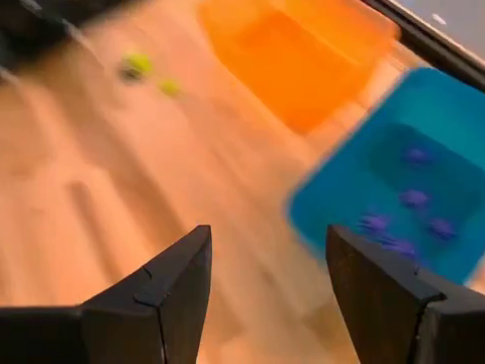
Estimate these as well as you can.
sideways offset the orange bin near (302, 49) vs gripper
To line the gripper up with the orange bin near (302, 49), it needs to move 6.1 centimeters right.

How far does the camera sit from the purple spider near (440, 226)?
The camera sees the purple spider near (440, 226) at a depth of 28.7 centimeters.

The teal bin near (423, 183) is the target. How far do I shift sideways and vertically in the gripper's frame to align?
The in-plane displacement from the gripper axis to the teal bin near (423, 183) amounts to 15.9 centimeters right and 5.4 centimeters down.

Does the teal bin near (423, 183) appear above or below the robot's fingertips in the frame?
The teal bin near (423, 183) appears above the robot's fingertips in the frame.

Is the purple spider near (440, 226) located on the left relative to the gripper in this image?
No

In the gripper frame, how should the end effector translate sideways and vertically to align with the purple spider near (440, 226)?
To line the gripper up with the purple spider near (440, 226) in its own frame, it should move 16.3 centimeters right and 8.3 centimeters down.

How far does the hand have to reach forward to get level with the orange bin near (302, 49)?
Looking down the gripper's axis, the fingertips are behind the orange bin near (302, 49) by 33.3 centimeters.

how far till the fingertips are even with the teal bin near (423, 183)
The approach-axis offset between the TCP and the teal bin near (423, 183) is 19.1 centimeters.

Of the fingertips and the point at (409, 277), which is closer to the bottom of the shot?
The point at (409, 277) is nearer the bottom of the shot than the fingertips.

